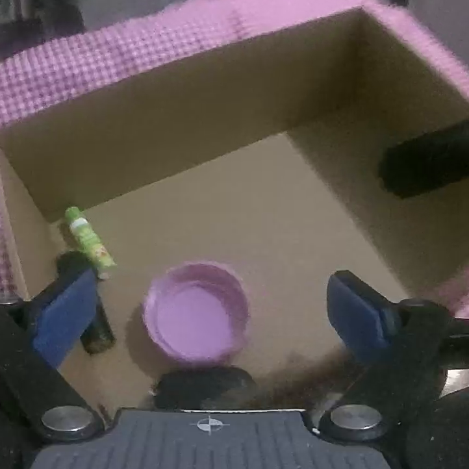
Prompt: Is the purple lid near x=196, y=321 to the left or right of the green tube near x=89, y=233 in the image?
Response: right

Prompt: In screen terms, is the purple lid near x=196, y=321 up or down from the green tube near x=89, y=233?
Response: down

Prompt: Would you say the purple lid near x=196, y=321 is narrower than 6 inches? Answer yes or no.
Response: yes

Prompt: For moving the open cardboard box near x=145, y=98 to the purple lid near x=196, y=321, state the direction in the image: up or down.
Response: down

